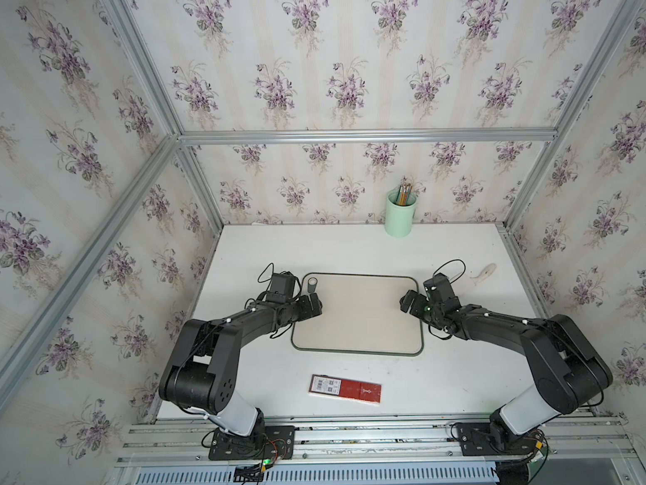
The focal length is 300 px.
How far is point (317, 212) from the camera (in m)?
1.228
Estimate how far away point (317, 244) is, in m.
1.270
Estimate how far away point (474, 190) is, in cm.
116.7
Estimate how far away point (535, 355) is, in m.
0.475
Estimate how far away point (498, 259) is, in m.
1.124
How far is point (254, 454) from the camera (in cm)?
70.4
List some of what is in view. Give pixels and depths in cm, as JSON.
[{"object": "wooden chopsticks in cup", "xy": [404, 190], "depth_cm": 110.7}, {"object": "mint green utensil cup", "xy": [399, 218], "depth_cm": 114.0}, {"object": "red rectangular box", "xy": [359, 390], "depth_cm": 81.2}, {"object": "aluminium front rail frame", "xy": [432, 450], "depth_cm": 73.8}]
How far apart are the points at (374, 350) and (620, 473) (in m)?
0.634
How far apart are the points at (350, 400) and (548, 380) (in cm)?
49.9
